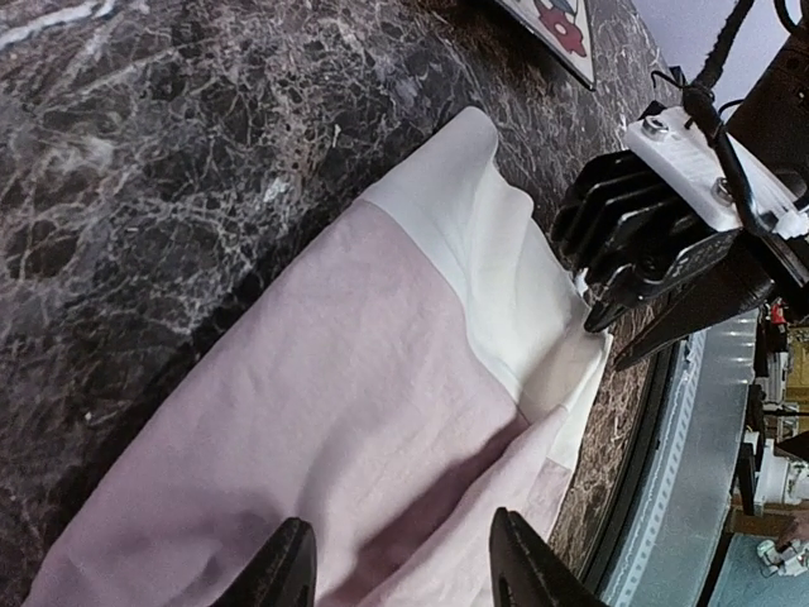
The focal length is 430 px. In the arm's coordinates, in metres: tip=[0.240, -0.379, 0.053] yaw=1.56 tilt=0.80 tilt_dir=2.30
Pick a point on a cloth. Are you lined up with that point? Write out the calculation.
Cloth: pixel (402, 391)
Where the gripper would land if lowered straight down: (351, 506)
Error right in the image ~ 0.018 m
Error up in the image ~ 0.031 m
Image right, in the arm's axes = (cos(yaw), sin(yaw)) = (cos(1.56), sin(1.56)) = (0.011, 1.000)
Image up, in the arm's axes = (-sin(yaw), cos(yaw)) = (-1.000, 0.011)
Move = error right * image right + error up * image up = 0.018 * (0.011, 1.000) + 0.031 * (-1.000, 0.011) = (-0.031, 0.018) m
Goal = tip + move = (0.240, -0.379) + (-0.031, 0.018) = (0.209, -0.361) m
Distance to move = sqrt((-0.031)**2 + 0.018**2) = 0.036 m
Lined up (within 0.02 m)? 0.036 >= 0.02, so no
